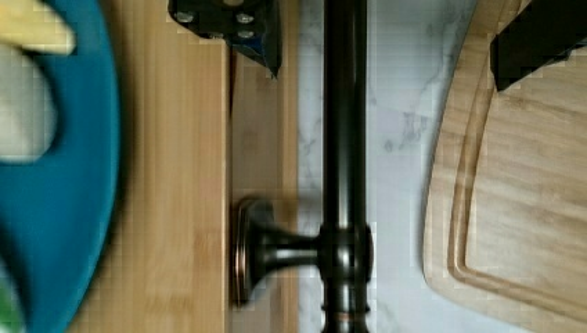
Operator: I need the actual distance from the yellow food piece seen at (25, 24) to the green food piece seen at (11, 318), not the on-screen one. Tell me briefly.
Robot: ~122 millimetres
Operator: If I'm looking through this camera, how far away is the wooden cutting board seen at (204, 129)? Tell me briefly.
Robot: Around 179 millimetres.
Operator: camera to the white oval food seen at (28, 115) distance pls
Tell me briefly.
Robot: That's 173 millimetres.
